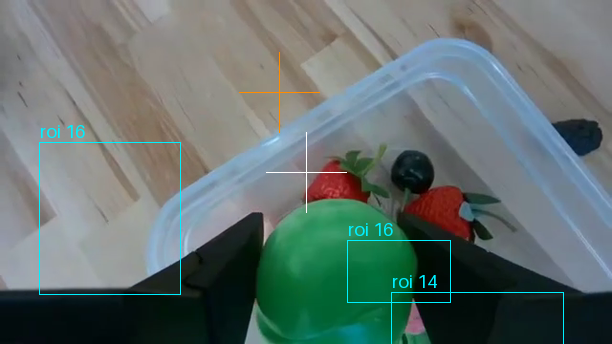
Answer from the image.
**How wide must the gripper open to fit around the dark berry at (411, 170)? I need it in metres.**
0.023 m

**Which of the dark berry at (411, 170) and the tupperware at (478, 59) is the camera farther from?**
The tupperware

